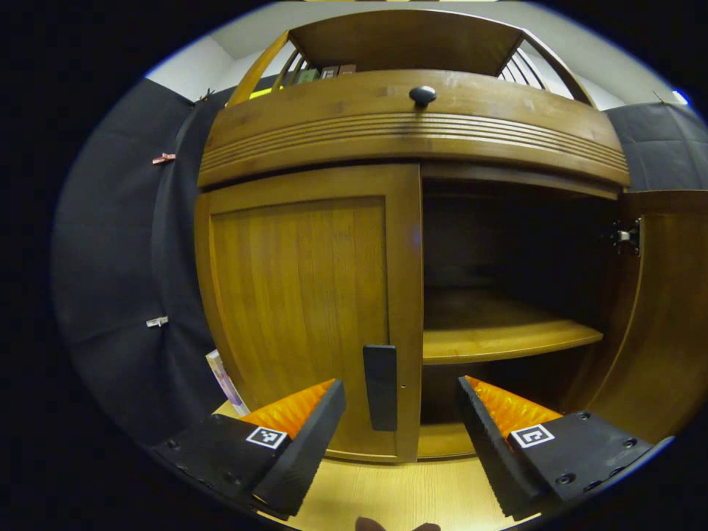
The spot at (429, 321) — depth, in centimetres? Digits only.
33.8
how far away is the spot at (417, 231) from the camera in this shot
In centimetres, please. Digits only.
20.8
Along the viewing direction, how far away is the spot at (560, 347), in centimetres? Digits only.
19.2
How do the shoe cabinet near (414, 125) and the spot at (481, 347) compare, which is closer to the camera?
shoe cabinet near (414, 125)
